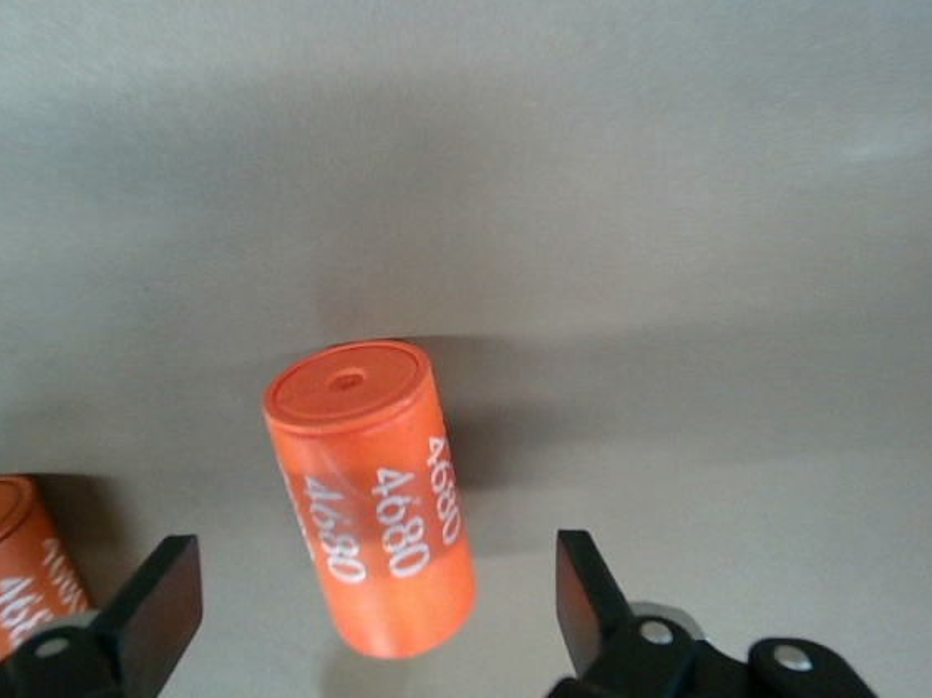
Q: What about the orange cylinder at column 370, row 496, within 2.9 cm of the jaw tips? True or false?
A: true
